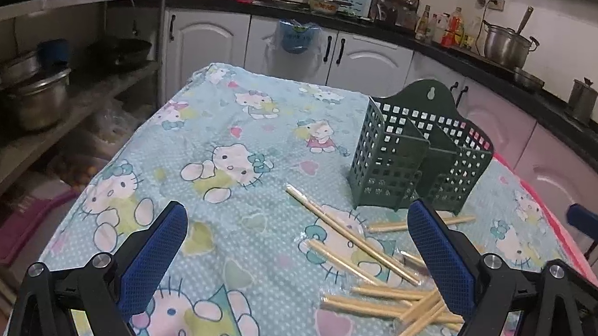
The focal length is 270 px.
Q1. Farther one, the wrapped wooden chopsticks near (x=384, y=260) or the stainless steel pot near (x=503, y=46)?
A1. The stainless steel pot.

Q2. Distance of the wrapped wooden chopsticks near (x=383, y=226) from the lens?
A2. 28.5 cm.

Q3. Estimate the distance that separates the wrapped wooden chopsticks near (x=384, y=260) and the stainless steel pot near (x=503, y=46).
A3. 111.8 cm.

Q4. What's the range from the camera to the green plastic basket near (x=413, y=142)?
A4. 27.8 cm.

